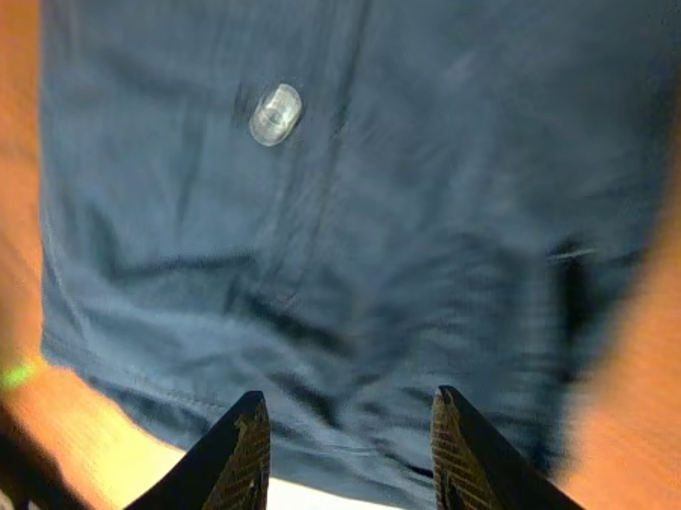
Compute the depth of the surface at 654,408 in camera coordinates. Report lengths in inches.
about 7.0 inches
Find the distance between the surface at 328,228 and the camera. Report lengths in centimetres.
about 21.6 centimetres
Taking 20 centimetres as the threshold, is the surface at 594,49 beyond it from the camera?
no
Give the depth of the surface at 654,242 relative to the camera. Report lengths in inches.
about 6.6 inches
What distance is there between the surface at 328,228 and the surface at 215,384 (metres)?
about 0.111 metres
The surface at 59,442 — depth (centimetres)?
about 32.8 centimetres
